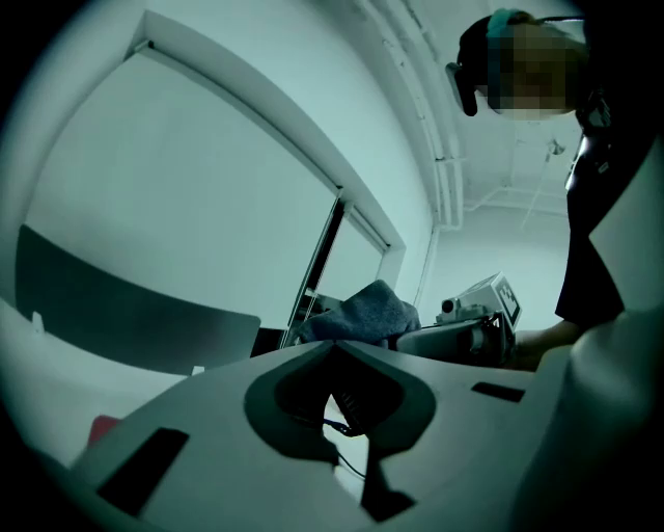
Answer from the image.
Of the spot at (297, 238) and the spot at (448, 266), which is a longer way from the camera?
The spot at (448, 266).

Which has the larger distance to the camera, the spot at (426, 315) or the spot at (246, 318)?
The spot at (426, 315).

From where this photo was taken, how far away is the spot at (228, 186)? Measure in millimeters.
507 millimetres.

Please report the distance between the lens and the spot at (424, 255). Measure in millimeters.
2022 millimetres.

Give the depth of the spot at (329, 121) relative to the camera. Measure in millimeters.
589 millimetres.

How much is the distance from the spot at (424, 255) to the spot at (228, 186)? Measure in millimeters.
2274 millimetres.

